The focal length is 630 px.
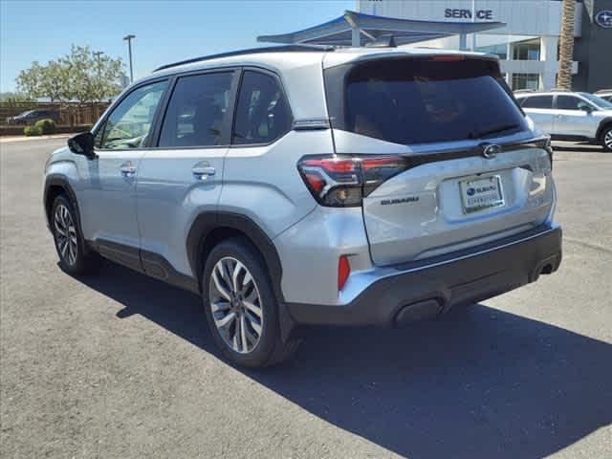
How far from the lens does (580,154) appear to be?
16.6 metres

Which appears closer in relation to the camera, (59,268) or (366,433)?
(366,433)

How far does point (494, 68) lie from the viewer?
395 cm

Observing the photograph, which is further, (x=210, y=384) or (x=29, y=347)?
(x=29, y=347)

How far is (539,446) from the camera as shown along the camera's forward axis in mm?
2951

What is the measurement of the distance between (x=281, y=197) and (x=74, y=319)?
251 cm

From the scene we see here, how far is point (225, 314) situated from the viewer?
399 cm

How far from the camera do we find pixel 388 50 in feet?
11.5

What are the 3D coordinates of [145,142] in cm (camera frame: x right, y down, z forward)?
(-117, -63, 464)

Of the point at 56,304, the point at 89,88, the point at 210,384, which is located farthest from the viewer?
the point at 89,88

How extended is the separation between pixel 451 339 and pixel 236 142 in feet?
6.38

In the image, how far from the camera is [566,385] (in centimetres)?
352

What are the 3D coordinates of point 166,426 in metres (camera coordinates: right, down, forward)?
(-0.72, 1.03, 3.29)

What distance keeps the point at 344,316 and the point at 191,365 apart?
1310 millimetres

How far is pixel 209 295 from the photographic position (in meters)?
4.04

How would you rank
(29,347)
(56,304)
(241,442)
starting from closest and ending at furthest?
(241,442) < (29,347) < (56,304)

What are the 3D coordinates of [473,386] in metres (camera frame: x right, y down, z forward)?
(0.94, 0.89, 3.56)

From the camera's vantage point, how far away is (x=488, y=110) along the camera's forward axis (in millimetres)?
3711

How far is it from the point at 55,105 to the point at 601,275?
162 feet

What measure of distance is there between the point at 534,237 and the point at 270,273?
1.57 metres

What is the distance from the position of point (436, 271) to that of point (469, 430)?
2.61ft

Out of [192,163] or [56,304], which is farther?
[56,304]

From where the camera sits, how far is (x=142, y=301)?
538 centimetres
